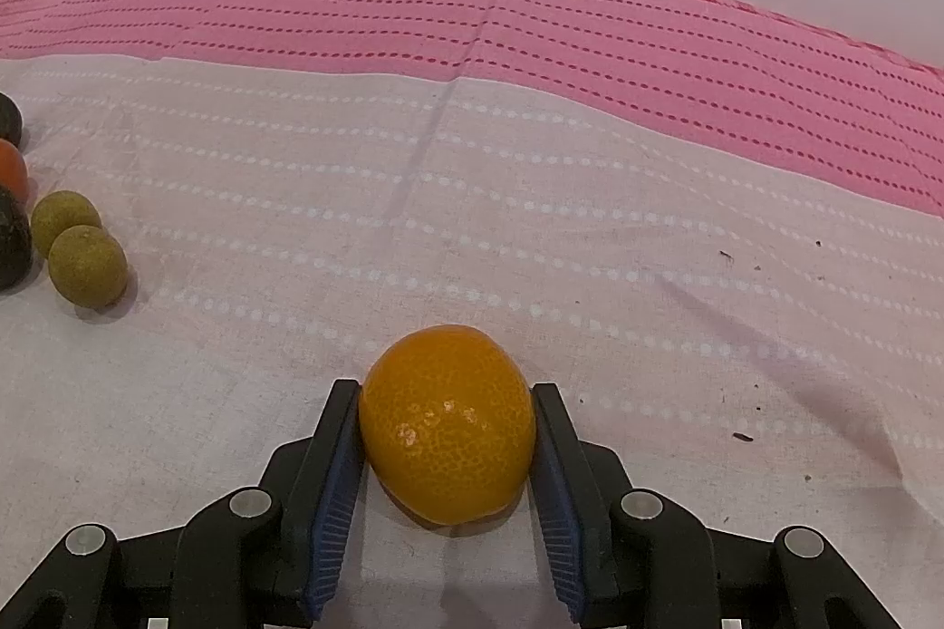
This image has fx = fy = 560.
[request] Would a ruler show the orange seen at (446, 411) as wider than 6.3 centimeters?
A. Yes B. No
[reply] B. No
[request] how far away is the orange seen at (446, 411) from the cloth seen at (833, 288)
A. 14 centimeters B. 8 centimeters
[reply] A. 14 centimeters
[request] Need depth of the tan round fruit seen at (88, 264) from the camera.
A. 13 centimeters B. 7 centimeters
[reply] A. 13 centimeters
